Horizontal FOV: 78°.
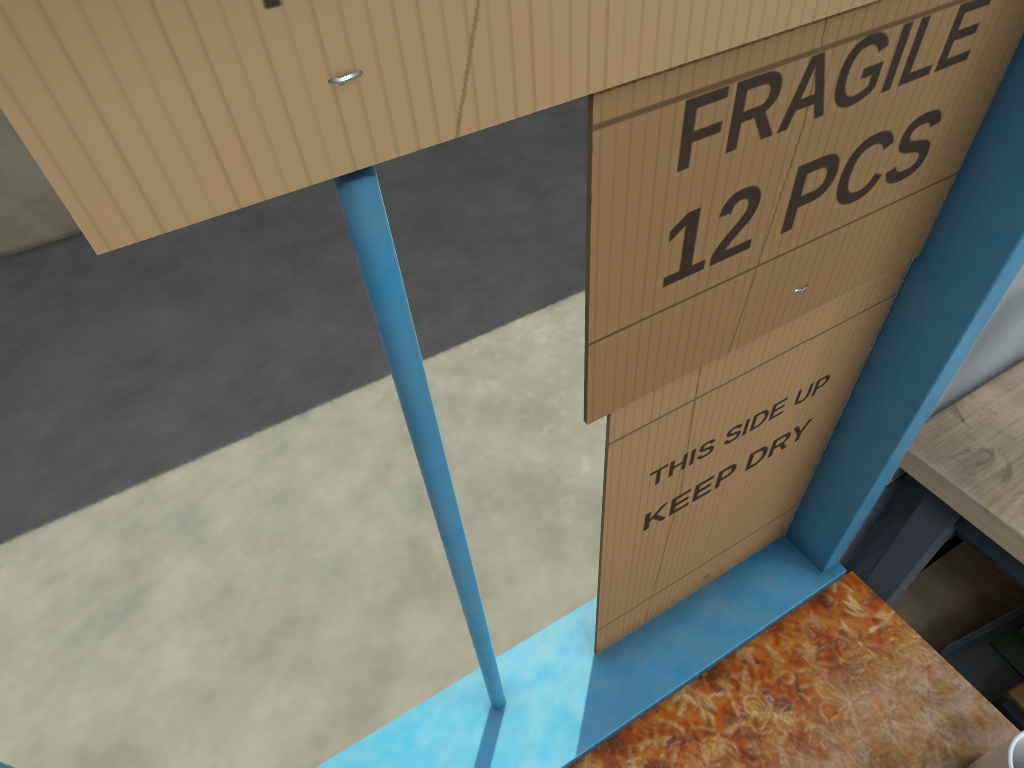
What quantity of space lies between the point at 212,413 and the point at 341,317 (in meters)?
0.565

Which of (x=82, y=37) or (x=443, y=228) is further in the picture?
(x=443, y=228)

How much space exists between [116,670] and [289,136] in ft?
5.763

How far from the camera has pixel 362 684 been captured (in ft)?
4.782

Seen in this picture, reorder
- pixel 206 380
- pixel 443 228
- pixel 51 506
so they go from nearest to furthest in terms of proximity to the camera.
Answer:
pixel 51 506 < pixel 206 380 < pixel 443 228

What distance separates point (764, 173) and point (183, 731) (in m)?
1.640

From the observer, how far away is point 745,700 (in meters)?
0.693

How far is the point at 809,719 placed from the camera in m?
0.676

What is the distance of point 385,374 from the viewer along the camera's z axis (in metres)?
2.143

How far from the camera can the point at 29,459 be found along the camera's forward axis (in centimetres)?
199.9

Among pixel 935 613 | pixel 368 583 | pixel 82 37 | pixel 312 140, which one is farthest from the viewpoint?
pixel 368 583

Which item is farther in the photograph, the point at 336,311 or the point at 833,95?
the point at 336,311

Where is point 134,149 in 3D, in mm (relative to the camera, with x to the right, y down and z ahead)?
(-108, -67, 182)

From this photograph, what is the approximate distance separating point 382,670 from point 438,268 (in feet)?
5.055

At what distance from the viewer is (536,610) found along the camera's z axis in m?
1.547

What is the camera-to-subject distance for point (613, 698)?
0.695 m

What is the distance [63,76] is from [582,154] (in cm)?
312.7

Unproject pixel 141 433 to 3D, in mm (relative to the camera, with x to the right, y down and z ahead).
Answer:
(-1186, 158, 2040)

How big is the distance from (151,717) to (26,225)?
2.379 m

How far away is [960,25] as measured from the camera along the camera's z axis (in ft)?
1.132

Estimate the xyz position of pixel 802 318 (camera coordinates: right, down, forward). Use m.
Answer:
(0.215, -0.049, 0.472)

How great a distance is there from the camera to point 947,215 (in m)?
0.463

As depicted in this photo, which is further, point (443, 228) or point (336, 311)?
point (443, 228)
